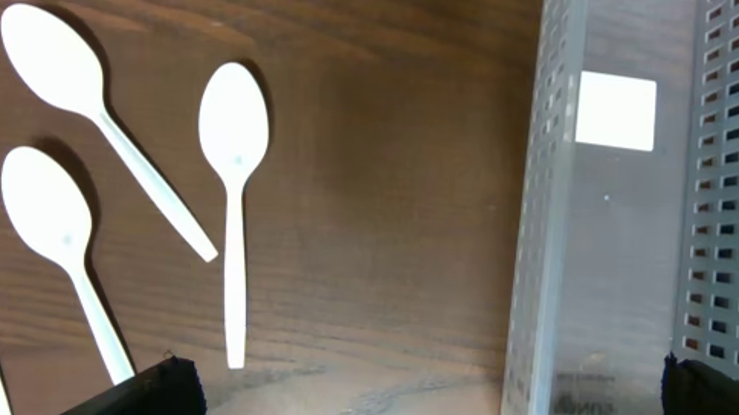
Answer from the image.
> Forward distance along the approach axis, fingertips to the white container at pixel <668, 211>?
8.2 inches
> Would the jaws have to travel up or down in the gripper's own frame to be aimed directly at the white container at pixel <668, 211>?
Down
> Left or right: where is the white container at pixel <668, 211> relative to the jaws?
Right
